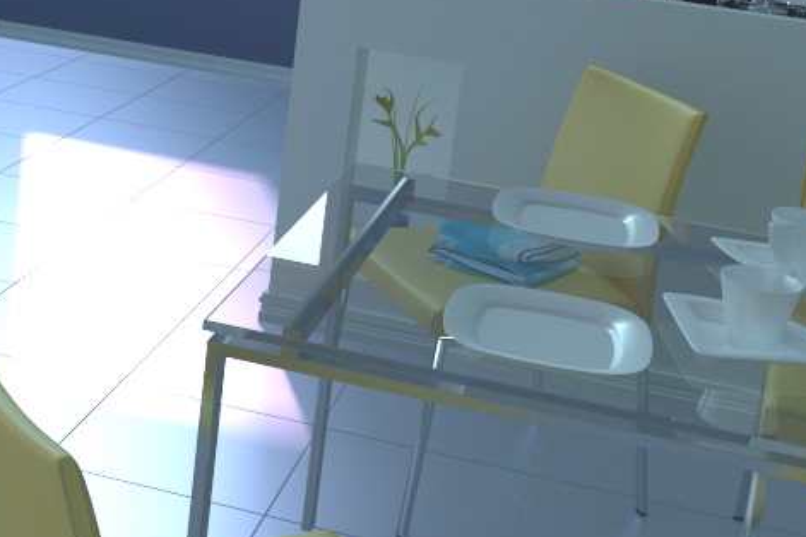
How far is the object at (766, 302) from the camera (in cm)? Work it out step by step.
Endpoints: (756, 266), (756, 352)
Actual size ≈ 9.8 cm
Apparent size = 352 - 266 = 86 px
Focal length ≈ 1520 px
Distance = focal length * actual size / apparent size = 1520 * 9.8 / 86 = 173.2 cm
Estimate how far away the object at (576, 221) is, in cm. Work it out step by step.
Endpoints: (492, 206), (659, 232)
Actual size ≈ 23.4 cm
Apparent size = sqrt((659 - 492)^2 + (232 - 206)^2) = 169 px
Distance = focal length * actual size / apparent size = 1520 * 23.4 / 169 = 210.5 cm
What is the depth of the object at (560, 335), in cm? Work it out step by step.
Endpoints: (444, 310), (652, 352)
Actual size ≈ 23.4 cm
Apparent size = sqrt((652 - 444)^2 + (352 - 310)^2) = 212 px
Distance = focal length * actual size / apparent size = 1520 * 23.4 / 212 = 167.8 cm
